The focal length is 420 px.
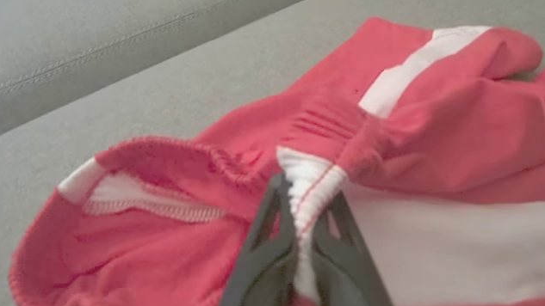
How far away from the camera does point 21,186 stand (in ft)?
0.87

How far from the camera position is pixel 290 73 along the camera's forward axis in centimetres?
31.0

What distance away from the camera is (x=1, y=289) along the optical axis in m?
0.21

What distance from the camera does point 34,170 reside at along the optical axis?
10.84 inches

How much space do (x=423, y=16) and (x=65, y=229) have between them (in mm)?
306

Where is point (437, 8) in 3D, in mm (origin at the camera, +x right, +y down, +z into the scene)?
(145, -128, 355)

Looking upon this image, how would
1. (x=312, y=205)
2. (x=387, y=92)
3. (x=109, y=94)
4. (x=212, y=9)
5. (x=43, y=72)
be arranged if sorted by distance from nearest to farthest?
(x=312, y=205), (x=387, y=92), (x=109, y=94), (x=43, y=72), (x=212, y=9)

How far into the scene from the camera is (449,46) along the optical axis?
0.855ft

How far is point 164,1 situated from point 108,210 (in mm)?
387

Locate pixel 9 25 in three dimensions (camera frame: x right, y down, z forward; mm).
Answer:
(-309, -151, 499)

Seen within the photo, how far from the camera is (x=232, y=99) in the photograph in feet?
0.97

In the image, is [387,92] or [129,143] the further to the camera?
[387,92]

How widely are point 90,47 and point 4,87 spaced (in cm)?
9.5

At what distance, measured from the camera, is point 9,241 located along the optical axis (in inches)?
9.22

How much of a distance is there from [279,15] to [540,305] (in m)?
0.32

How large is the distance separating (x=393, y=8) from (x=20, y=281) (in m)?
0.34

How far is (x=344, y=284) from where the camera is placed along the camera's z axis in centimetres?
7.4

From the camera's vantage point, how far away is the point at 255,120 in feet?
0.80

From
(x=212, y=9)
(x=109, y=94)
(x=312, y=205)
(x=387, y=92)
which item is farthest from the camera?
(x=212, y=9)

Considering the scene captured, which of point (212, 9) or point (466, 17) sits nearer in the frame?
point (466, 17)

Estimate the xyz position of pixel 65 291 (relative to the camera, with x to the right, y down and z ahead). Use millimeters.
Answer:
(-89, 60, 192)

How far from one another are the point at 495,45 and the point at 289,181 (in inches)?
8.29

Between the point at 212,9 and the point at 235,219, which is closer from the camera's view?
the point at 235,219
